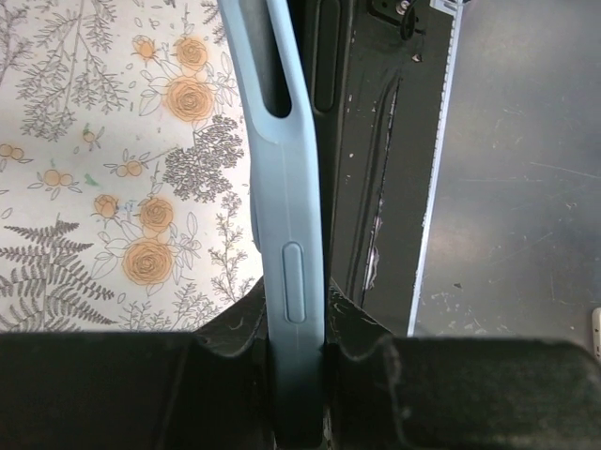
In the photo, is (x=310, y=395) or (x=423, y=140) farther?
(x=423, y=140)

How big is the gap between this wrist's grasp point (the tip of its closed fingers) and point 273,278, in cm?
7.7

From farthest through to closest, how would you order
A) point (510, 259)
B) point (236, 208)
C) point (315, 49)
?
point (510, 259), point (236, 208), point (315, 49)

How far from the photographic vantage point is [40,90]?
0.28 m

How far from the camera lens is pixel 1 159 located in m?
0.28

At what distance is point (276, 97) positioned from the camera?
0.06 meters

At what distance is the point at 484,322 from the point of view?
1.391 ft

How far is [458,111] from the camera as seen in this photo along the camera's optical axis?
0.42m

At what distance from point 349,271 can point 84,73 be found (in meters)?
0.29

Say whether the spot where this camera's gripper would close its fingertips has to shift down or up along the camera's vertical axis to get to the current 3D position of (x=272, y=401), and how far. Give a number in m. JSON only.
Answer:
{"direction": "down", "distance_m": 0.021}

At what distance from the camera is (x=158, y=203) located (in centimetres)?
31.2

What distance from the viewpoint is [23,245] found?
28.0 cm

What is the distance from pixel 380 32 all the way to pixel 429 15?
0.223 ft

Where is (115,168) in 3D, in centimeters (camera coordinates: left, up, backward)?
(15.4, 5.0, -30.2)

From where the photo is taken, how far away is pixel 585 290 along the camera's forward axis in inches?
18.98

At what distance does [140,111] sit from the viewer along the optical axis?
309 mm

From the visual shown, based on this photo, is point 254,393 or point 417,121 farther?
point 417,121

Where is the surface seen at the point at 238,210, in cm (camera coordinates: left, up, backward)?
(5.7, 1.6, -33.5)

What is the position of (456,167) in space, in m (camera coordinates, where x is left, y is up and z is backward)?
(-0.176, 0.070, -0.415)

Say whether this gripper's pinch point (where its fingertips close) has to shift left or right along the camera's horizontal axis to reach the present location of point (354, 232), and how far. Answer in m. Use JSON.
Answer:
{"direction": "right", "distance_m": 0.055}

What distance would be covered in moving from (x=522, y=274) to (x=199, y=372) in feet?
1.62

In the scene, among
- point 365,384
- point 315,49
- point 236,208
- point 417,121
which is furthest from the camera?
point 417,121

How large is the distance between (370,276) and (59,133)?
30.4 centimetres

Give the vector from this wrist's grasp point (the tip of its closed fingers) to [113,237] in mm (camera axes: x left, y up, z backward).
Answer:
(154, 12, -151)

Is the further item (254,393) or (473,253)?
(473,253)

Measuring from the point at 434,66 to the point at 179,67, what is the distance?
0.895ft

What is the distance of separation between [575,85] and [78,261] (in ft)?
2.02
